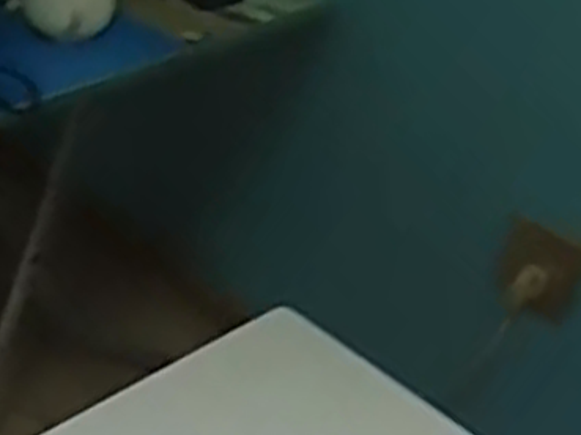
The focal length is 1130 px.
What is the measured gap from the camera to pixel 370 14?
4.275ft

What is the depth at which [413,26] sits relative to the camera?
1316 millimetres

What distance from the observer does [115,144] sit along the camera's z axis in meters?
1.10

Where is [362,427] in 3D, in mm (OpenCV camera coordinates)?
(44, 129, 689)

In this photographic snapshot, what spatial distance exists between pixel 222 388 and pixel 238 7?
0.50 meters

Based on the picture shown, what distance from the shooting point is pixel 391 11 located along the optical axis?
1.31 meters

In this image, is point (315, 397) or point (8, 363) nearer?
point (315, 397)

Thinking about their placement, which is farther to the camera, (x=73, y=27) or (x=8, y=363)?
(x=8, y=363)

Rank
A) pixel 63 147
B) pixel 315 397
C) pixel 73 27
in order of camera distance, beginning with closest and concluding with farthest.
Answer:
pixel 315 397
pixel 73 27
pixel 63 147

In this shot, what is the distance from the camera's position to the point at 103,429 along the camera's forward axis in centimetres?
69.7

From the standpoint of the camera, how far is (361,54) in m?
1.30

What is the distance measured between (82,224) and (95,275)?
65mm

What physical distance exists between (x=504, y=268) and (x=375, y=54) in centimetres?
34.6

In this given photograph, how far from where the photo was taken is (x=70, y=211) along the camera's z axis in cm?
113.5

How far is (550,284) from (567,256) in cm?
3.2

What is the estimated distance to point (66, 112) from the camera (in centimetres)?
111.2

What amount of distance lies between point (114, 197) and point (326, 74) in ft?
0.94

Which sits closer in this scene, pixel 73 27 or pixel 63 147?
pixel 73 27

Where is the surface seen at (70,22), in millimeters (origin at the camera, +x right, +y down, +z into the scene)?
(-183, -161, 954)

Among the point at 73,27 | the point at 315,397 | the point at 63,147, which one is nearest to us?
the point at 315,397

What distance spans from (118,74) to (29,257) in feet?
0.77

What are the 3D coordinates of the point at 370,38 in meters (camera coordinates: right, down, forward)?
(0.091, -0.202, 1.307)

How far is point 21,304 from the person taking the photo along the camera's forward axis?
116.8 cm
